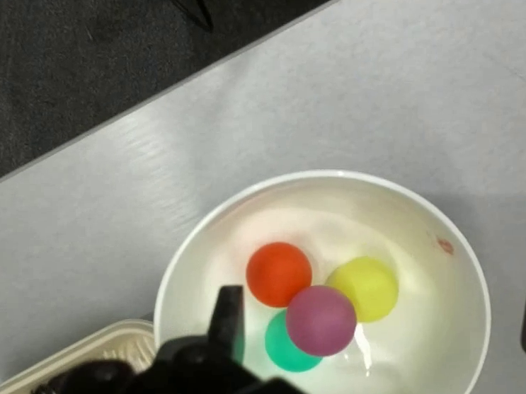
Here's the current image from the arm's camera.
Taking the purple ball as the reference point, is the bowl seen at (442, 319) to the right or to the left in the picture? right
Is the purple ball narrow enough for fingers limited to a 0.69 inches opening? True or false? False.
